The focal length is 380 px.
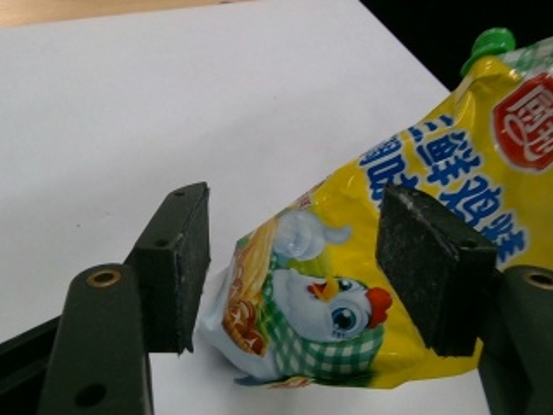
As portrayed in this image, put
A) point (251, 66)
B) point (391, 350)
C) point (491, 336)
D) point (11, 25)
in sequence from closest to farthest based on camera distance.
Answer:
point (491, 336)
point (391, 350)
point (11, 25)
point (251, 66)

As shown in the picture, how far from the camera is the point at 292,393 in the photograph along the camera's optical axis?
0.222 metres

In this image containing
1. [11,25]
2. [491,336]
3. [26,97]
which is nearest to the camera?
[491,336]

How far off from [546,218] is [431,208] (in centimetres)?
6.3

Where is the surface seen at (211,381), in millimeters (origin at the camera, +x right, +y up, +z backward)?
(-36, -95, -203)

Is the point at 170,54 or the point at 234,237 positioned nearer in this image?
the point at 234,237

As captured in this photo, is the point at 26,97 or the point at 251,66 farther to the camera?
the point at 251,66

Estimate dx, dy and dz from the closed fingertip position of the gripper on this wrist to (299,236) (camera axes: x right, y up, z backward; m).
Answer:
(0.007, -0.011, -0.066)

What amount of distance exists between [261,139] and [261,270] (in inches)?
6.52

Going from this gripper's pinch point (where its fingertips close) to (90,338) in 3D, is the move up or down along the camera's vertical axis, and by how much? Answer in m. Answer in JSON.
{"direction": "down", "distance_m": 0.018}

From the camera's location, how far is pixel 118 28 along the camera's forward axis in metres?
0.309

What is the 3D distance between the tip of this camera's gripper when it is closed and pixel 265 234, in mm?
83

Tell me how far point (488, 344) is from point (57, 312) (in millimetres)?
191

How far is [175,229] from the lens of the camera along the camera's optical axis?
8.2 cm

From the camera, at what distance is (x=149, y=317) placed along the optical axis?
0.249 ft

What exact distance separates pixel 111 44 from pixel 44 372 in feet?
0.981

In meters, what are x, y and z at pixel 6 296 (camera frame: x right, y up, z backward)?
(-0.134, -0.044, -0.178)

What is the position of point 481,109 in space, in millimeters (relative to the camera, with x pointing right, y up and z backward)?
(84, 40, -158)

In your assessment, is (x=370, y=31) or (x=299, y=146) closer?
(x=299, y=146)

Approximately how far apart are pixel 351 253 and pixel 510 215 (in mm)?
61

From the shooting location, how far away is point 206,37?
35.8 centimetres

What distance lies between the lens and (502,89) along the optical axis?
15.2 centimetres

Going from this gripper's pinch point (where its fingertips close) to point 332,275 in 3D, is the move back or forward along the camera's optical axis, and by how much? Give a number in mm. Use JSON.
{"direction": "forward", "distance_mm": 52}

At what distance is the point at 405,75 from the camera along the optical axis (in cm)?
51.2

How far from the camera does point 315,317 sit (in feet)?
0.526

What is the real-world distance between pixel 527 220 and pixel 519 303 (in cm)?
7.8

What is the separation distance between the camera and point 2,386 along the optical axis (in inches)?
2.30
